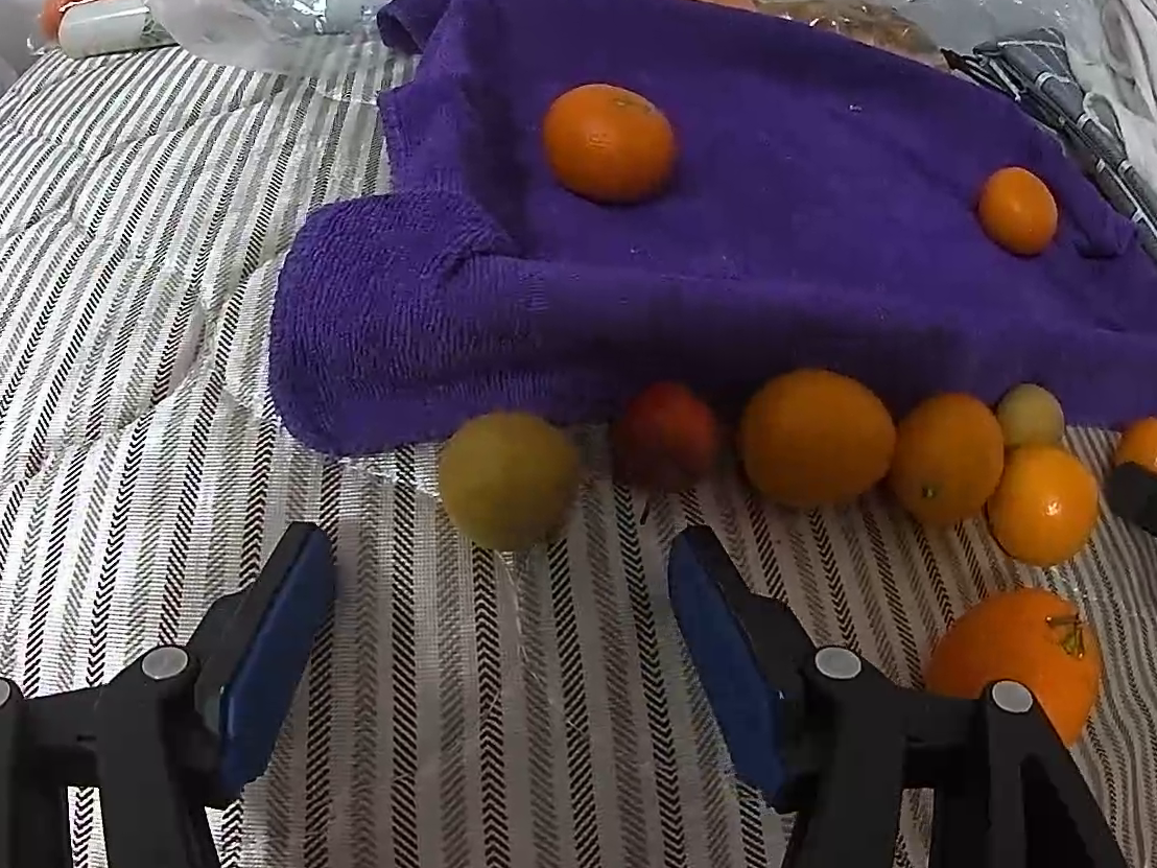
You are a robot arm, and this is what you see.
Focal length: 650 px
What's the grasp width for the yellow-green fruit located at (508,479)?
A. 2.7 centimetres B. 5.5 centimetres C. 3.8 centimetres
A
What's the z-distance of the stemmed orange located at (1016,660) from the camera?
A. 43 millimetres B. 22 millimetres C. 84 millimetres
C
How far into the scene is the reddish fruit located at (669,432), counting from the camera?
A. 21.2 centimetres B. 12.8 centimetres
B
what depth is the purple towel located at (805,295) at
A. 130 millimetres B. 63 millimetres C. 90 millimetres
A
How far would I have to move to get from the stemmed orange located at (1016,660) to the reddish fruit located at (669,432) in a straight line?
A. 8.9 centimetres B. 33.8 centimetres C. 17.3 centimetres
A
